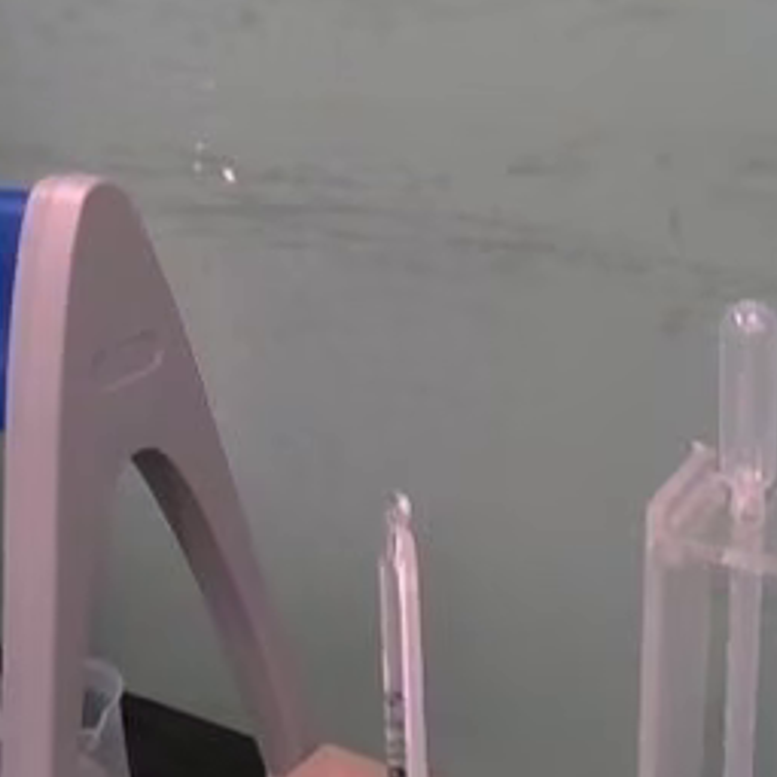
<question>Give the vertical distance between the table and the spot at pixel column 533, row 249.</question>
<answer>16cm</answer>
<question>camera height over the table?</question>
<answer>33cm</answer>
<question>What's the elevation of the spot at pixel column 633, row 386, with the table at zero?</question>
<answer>9cm</answer>
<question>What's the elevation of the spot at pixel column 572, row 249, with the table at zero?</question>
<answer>17cm</answer>
